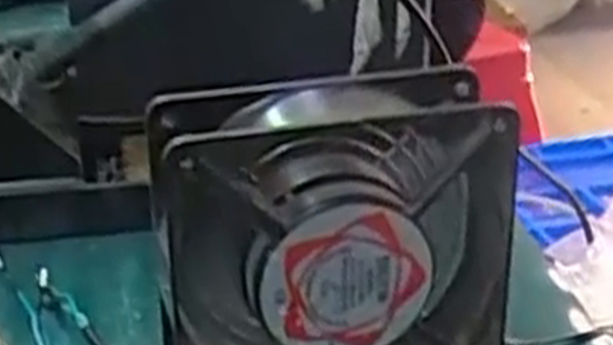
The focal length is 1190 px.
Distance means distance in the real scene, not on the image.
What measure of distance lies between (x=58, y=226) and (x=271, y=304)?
182 millimetres

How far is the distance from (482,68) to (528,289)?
1133 mm

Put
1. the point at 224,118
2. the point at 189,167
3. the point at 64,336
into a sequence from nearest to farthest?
the point at 189,167, the point at 224,118, the point at 64,336

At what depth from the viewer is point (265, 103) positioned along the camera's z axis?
1.333 feet

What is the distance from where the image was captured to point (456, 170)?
407 millimetres

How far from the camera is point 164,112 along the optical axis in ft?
1.312

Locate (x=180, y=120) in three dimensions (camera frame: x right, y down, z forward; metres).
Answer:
(-0.043, -0.018, 0.404)

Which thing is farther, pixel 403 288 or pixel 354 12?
pixel 354 12

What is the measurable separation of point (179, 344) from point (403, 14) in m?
0.274

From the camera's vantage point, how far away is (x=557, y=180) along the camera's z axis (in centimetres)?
134.4

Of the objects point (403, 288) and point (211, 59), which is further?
point (211, 59)

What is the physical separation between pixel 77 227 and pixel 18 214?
1.08 inches

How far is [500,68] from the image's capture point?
63.38 inches

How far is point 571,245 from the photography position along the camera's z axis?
857 millimetres

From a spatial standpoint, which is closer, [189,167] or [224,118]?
[189,167]

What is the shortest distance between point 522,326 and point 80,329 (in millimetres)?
175

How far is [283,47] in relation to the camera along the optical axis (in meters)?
0.647

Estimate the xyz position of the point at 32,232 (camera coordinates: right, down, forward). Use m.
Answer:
(-0.126, 0.028, 0.547)

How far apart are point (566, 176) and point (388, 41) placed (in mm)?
774

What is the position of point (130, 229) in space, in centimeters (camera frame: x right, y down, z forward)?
(-8.2, 2.6, 55.1)

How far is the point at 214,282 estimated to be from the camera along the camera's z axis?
0.416m

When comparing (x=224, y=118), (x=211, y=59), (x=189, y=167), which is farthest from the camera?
(x=211, y=59)

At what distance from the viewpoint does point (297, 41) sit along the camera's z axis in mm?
642
